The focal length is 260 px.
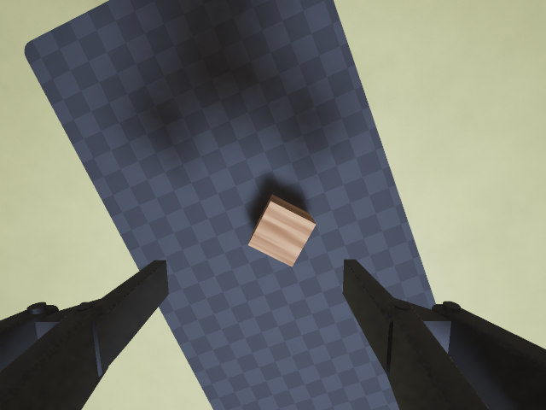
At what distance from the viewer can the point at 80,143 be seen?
0.22 m

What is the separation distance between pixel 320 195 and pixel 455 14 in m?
0.17

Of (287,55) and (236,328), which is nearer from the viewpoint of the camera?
(287,55)

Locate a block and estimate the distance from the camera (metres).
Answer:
(281, 231), 0.191 metres

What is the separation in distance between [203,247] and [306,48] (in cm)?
18.6

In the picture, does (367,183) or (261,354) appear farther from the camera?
(261,354)

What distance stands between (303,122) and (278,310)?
0.559 feet

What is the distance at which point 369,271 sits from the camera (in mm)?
235

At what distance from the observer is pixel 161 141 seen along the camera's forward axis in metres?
0.22

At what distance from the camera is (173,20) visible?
0.20 metres

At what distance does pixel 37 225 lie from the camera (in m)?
0.23

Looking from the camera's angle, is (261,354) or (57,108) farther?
(261,354)

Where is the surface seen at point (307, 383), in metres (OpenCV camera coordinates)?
(0.034, 0.177, 0.257)

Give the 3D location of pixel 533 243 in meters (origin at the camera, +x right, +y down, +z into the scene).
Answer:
(0.229, 0.034, 0.228)

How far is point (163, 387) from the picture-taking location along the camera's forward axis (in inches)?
10.33

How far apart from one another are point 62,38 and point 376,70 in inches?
9.86

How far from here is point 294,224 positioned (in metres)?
0.19

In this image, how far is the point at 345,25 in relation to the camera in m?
0.20
